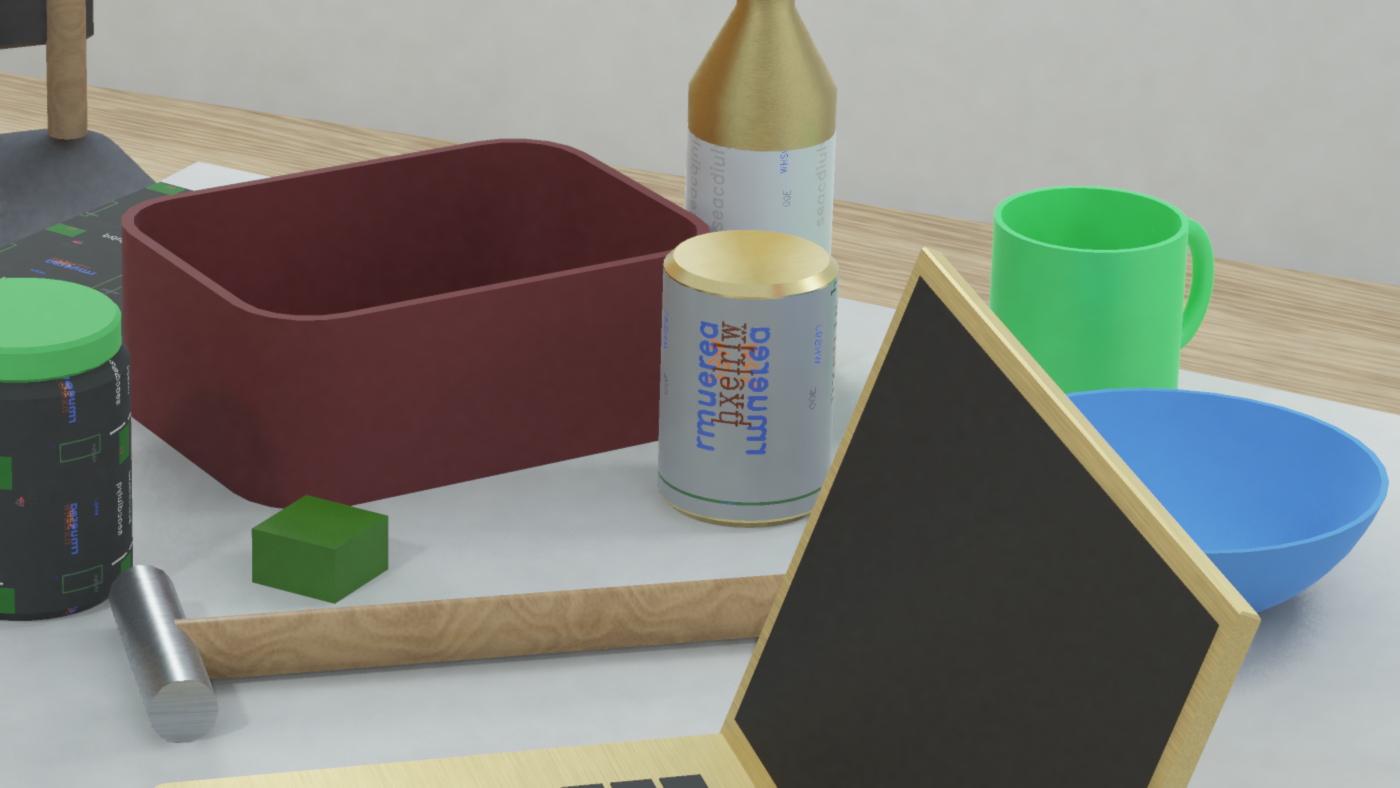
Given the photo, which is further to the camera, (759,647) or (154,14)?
(154,14)

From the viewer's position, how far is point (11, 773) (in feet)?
6.462

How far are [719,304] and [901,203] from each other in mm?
2758

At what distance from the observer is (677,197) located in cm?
493.2

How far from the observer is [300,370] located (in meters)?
2.187

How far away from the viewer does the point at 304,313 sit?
236.9 centimetres

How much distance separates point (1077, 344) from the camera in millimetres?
2271

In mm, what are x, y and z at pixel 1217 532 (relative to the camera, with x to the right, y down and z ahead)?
(218, 58, 2200)

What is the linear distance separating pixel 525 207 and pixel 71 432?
39.1cm

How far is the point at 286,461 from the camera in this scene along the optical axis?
7.227 ft

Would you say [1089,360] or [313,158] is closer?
[1089,360]

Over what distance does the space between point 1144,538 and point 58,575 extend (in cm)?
55.2

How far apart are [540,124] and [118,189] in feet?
4.903

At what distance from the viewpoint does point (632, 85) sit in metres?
4.974

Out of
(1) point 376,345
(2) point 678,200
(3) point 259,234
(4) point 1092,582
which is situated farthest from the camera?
(2) point 678,200

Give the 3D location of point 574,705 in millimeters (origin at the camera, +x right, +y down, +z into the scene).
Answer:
(-49, 122, 2039)

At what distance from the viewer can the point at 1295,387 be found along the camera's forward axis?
14.845ft

